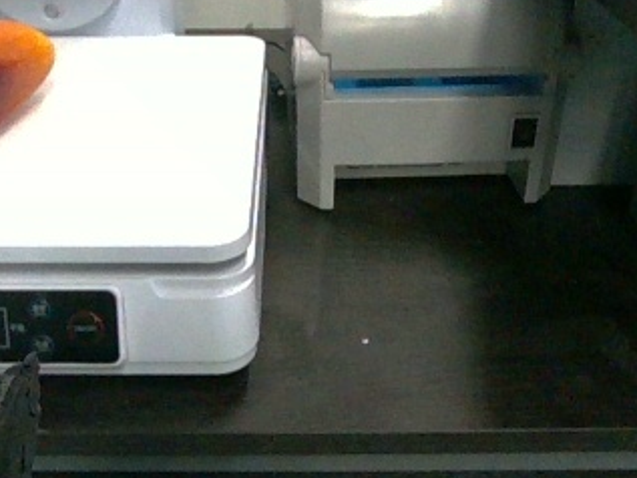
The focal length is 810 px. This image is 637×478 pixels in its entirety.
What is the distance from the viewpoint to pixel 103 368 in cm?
38.2

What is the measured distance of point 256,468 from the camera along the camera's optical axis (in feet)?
1.30

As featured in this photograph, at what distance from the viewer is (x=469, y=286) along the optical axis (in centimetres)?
49.0

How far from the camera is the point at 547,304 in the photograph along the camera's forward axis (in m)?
0.47

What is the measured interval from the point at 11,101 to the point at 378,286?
0.24 meters

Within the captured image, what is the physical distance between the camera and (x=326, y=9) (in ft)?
1.59

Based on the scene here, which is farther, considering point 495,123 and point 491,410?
point 495,123

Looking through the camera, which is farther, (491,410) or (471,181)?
(471,181)

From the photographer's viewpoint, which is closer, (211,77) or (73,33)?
(211,77)

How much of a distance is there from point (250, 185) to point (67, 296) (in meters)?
0.10

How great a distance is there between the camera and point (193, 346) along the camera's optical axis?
38.3cm

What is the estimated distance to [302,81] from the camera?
507mm

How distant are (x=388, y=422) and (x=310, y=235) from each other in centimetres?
16.9

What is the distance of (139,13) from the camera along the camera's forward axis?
2.168 ft

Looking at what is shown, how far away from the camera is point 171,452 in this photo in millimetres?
388

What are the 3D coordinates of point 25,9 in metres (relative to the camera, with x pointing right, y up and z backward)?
(-0.236, 0.186, -0.643)

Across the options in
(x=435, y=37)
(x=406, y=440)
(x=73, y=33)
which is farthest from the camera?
(x=73, y=33)

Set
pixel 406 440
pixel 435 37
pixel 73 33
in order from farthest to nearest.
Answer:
pixel 73 33, pixel 435 37, pixel 406 440

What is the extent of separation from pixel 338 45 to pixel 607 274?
8.41 inches

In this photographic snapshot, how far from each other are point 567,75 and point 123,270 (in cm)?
31.3

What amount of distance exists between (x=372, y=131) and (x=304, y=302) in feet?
0.41

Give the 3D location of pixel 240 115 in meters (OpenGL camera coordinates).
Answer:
(-0.046, 0.074, -0.480)

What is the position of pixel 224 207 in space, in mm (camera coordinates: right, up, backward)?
(-45, 15, -387)
